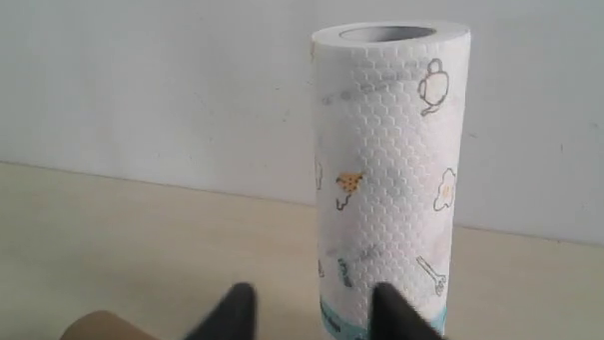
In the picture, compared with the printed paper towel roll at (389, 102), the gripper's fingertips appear lower.
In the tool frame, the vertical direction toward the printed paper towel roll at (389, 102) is up.
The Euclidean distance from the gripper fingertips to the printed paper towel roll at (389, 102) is 14.2 centimetres.
